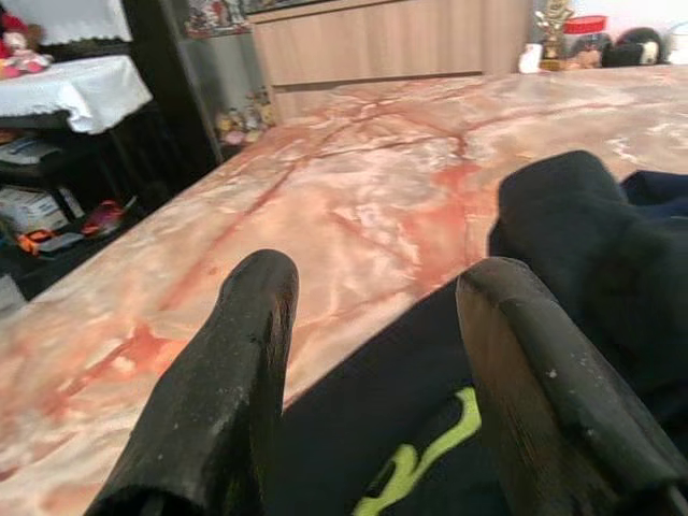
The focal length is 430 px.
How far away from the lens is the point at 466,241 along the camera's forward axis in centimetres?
34.4

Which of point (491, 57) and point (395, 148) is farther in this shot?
point (491, 57)

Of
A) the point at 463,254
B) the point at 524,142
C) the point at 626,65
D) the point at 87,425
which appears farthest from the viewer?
the point at 626,65

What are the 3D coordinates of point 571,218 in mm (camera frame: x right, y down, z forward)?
(86, -14, 166)

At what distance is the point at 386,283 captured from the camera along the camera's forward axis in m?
0.32

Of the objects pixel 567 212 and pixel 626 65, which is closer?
pixel 567 212

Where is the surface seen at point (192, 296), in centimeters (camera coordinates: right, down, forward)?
(-12.7, 3.4, 34.9)

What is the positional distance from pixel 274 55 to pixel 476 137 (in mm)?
677

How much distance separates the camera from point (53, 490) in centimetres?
22.5

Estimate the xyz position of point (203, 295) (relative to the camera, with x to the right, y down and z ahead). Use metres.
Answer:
(-0.117, 0.033, 0.348)

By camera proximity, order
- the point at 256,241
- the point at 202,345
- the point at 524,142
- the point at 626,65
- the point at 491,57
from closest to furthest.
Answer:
the point at 202,345 → the point at 256,241 → the point at 524,142 → the point at 491,57 → the point at 626,65

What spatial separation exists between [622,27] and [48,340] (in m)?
1.42

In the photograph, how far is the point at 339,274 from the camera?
0.34 meters

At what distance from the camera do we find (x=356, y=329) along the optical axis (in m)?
0.28

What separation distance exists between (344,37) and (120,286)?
0.75 metres

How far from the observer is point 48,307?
1.235ft

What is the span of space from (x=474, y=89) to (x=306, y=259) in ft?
1.59

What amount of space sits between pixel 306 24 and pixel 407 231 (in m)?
0.75

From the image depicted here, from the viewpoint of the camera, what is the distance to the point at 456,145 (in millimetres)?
507

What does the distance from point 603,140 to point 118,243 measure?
0.53m

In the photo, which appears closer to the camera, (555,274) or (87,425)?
(555,274)

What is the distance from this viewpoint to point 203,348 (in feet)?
0.21

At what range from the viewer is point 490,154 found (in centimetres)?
47.2
